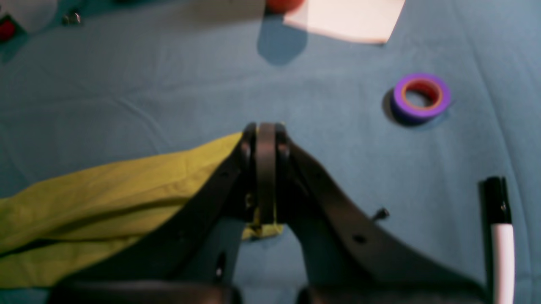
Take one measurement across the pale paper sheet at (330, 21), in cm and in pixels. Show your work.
Actual span ≈ 13.9 cm
Edge pixels: (283, 21), (396, 21)
Apparent span = 396 - 283 = 113 px
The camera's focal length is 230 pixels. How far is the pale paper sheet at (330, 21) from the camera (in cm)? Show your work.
Distance = focal length * actual span / apparent span = 230 * 13.9 / 113 = 28.3 cm
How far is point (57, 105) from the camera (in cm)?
31.6
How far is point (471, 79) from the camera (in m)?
0.246
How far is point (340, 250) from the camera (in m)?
0.057
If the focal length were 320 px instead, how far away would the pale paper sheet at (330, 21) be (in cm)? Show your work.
Distance = focal length * actual span / apparent span = 320 * 13.9 / 113 = 39.4 cm
